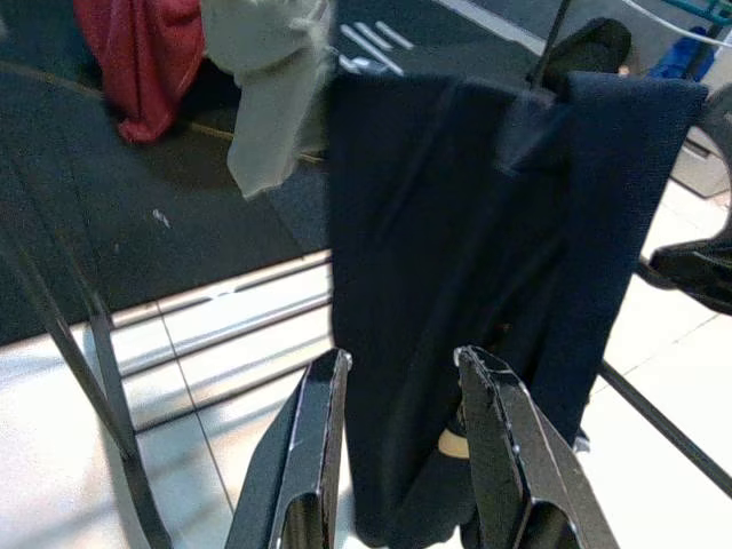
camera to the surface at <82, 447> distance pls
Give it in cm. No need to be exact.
83

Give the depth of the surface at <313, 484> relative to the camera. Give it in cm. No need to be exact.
7

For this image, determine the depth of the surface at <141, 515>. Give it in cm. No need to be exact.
77

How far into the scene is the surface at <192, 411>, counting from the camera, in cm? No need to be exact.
89

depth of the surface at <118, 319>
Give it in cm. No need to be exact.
99

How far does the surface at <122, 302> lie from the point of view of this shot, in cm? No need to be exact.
102

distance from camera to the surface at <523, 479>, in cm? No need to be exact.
7

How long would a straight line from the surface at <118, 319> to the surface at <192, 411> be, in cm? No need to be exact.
28

